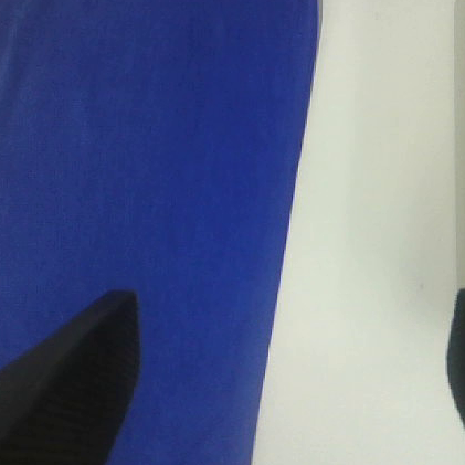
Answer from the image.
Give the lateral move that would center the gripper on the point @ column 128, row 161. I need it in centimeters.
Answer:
left: 13.2cm
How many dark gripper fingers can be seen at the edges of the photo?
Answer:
Two gripper fingers can be seen.
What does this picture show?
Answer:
A close-up view of a smooth blue surface beside a plain white one, with dark gripper fingers at the lower left and right edges.
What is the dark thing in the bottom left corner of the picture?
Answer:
It looks like one of the gripper's fingers.
